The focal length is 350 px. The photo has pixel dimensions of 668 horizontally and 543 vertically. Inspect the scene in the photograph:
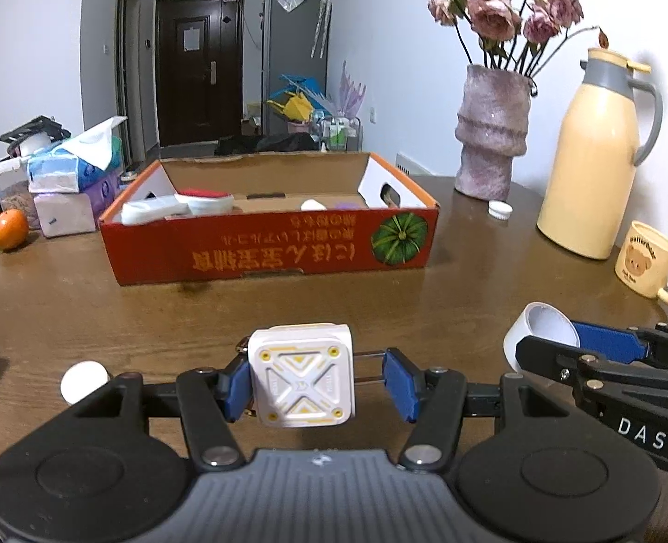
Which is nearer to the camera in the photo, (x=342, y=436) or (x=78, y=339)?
(x=342, y=436)

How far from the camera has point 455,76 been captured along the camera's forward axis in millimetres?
1016

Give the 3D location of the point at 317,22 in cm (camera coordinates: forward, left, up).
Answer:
(239.5, 11.9, 211.9)

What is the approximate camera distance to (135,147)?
10.710ft

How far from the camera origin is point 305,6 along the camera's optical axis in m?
2.287

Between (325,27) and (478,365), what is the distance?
3070 mm

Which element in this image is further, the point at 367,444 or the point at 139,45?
the point at 139,45

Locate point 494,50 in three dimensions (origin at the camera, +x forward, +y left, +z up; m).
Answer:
(0.425, -0.258, 0.349)

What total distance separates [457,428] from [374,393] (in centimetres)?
15.9

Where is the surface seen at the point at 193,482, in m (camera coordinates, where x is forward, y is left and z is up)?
(0.051, 0.025, -0.038)

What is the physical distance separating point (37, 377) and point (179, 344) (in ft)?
0.432

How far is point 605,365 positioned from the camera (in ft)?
0.362

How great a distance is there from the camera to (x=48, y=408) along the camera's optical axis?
0.560ft

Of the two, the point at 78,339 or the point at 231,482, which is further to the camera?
the point at 78,339

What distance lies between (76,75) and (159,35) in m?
2.288

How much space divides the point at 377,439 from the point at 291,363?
0.337 feet

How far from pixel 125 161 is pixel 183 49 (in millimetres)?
1816

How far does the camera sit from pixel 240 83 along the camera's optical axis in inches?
157.34

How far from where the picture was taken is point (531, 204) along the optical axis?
60.2cm

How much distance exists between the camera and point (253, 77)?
399.6 centimetres

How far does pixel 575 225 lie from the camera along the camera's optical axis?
41.4cm

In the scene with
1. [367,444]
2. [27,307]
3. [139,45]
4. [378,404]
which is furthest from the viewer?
[139,45]

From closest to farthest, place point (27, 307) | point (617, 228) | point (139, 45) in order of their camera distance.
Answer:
point (27, 307) → point (617, 228) → point (139, 45)
